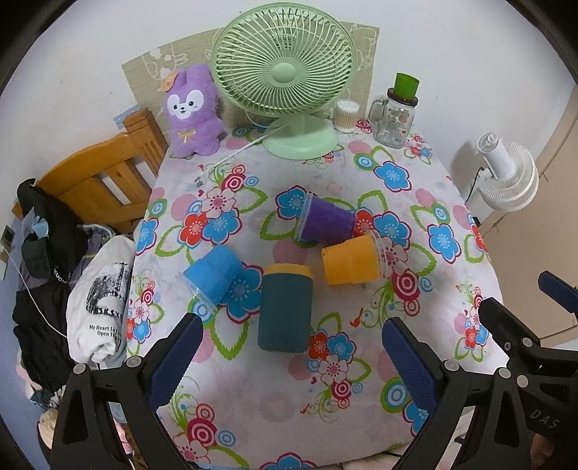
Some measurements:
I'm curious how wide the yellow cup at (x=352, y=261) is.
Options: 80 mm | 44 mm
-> 80 mm
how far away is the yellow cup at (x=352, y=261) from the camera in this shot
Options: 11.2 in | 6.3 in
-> 11.2 in
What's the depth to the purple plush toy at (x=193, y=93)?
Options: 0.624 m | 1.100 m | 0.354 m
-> 0.354 m
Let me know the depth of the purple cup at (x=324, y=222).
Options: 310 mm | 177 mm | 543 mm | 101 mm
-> 310 mm
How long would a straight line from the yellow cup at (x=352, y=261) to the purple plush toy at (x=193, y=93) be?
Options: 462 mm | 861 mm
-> 462 mm
